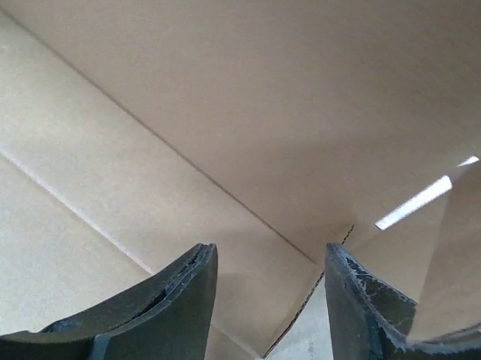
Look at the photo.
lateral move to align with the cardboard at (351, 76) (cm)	right 2.8
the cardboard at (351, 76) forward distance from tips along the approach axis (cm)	3.1
